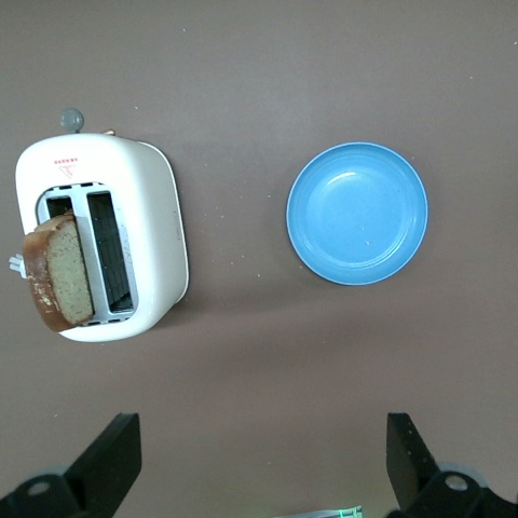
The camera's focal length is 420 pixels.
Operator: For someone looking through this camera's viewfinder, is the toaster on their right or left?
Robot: Left.
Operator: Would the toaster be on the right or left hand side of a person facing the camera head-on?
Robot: Right.
